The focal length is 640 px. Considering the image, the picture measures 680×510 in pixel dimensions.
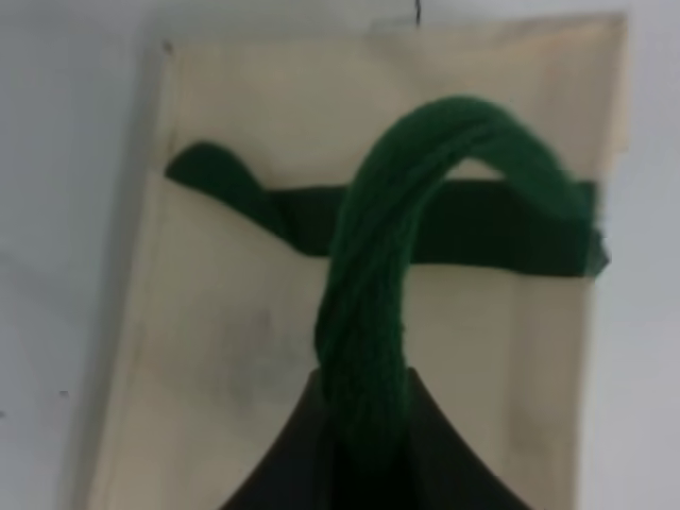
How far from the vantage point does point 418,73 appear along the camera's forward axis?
1.271 feet

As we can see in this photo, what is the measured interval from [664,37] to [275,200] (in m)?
0.286

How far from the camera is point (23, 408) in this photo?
0.357 meters

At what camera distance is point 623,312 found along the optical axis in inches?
16.42

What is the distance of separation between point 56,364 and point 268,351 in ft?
0.383

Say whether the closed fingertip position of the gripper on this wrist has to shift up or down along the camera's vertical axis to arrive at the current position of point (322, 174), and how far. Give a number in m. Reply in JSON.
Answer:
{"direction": "up", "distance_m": 0.079}

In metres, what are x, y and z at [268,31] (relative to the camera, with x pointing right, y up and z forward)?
(-0.047, 0.137, 0.389)

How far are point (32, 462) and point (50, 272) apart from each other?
105mm

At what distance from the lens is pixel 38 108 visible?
0.370 m

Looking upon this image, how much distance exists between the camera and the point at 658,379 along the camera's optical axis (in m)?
0.417

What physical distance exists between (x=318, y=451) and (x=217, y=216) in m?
0.297

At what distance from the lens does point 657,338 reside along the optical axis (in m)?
0.421

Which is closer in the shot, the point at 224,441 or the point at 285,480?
the point at 285,480

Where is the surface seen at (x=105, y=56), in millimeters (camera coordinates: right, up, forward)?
(-140, 118, 378)

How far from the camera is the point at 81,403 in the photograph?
362 millimetres

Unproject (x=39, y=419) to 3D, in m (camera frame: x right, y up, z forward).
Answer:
(-0.168, -0.088, 0.358)

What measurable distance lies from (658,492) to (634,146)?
0.220 metres

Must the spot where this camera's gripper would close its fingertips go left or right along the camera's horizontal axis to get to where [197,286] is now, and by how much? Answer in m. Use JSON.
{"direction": "left", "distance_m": 0.089}

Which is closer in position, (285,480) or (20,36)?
(285,480)

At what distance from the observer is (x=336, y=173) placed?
14.72 inches

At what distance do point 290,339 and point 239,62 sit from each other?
167mm

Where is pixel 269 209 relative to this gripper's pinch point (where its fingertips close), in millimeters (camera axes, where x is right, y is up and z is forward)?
(-47, 58, 246)

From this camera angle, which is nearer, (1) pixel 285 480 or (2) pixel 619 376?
(1) pixel 285 480

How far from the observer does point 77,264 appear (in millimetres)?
367

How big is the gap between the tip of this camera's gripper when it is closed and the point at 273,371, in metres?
0.252
